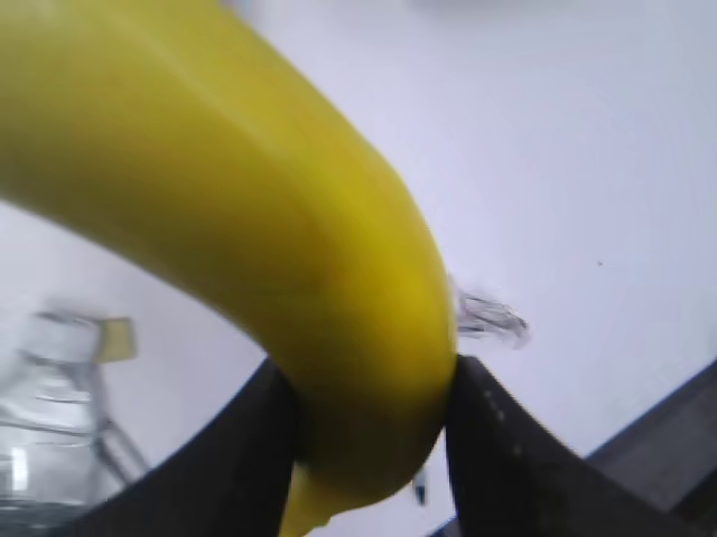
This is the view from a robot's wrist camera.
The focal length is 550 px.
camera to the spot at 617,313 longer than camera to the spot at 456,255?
Yes.
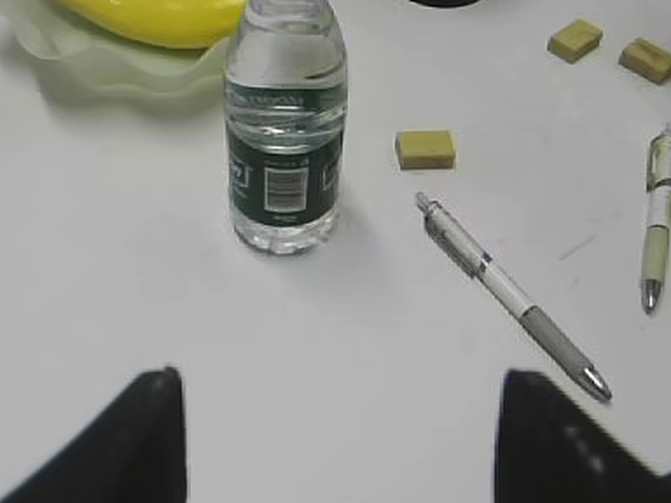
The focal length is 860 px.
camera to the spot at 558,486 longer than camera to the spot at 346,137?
No.
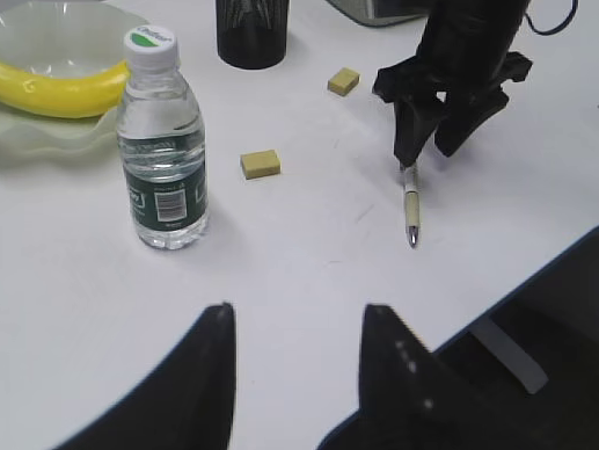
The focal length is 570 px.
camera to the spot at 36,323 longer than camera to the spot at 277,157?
No.
